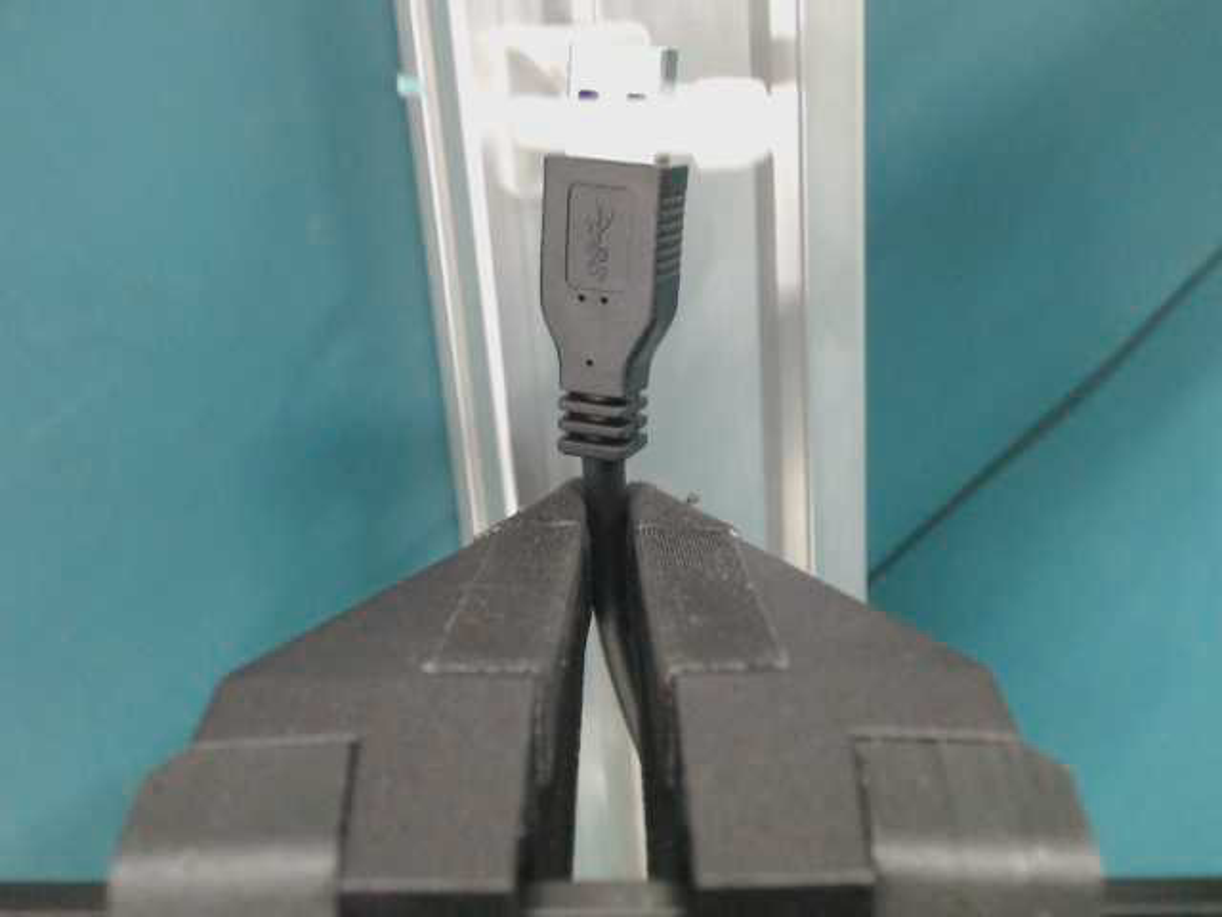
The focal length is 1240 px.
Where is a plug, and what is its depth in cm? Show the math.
Pixel: (613, 214)
Endpoints: (594, 457), (616, 163)
Size in pixels = √((616 − 594)² + (457 − 163)²) = 295 px
Real size ≈ 3.5 cm
Distance from the camera = focal length × real size ÷ size in pixels = 1240 × 3.5 ÷ 295 = 14.7 cm
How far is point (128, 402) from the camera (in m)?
0.177
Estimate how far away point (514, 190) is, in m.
0.159
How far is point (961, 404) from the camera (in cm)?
23.1
